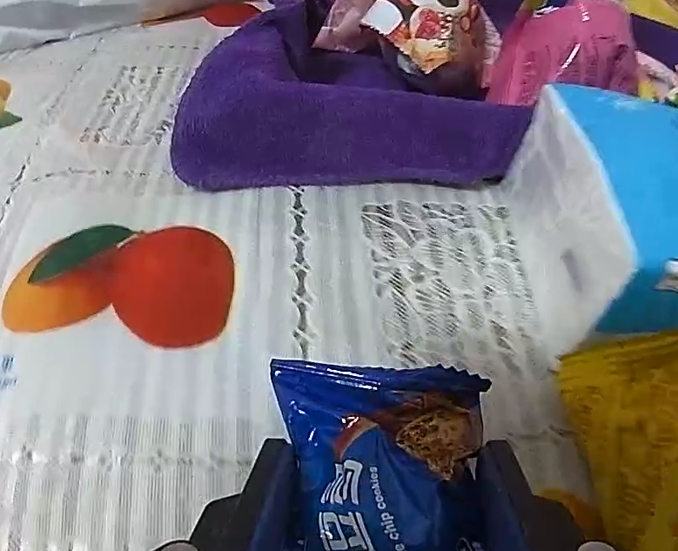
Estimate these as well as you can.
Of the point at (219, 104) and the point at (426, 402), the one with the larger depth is the point at (219, 104).
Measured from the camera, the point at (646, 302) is 12 centimetres away.
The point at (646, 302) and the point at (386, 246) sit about 9 centimetres from each other.
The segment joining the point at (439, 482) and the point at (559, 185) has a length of 10 centimetres.
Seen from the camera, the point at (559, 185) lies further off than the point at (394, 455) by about 5 centimetres.
